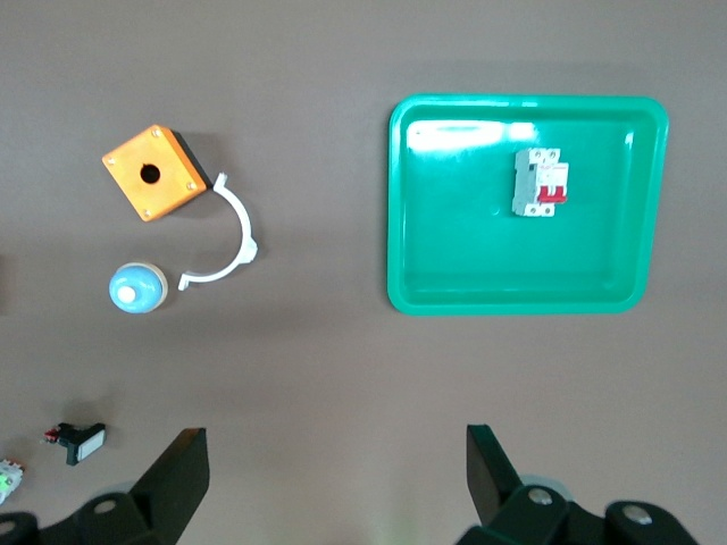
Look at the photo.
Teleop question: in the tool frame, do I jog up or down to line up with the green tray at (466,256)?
Shift up.

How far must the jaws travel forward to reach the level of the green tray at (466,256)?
Close to 407 mm.

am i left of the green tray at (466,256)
yes

